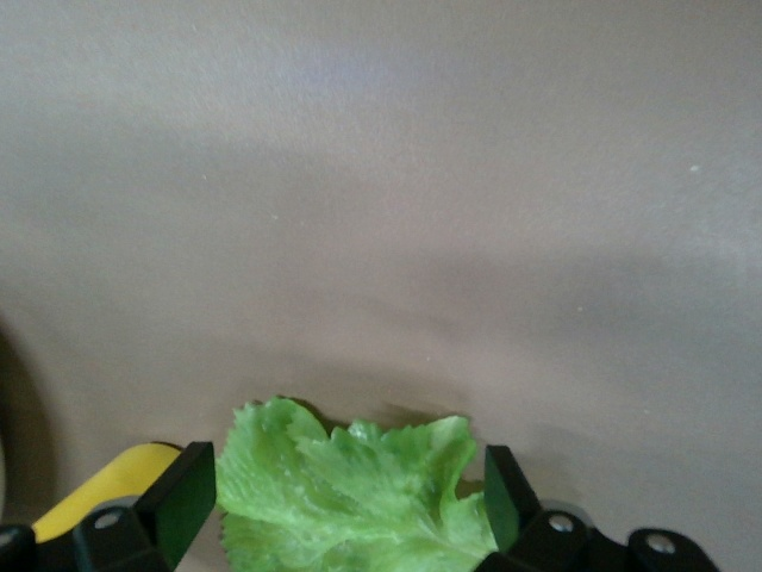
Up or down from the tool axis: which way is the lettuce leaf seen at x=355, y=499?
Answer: Down
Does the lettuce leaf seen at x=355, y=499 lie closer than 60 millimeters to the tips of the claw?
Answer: Yes
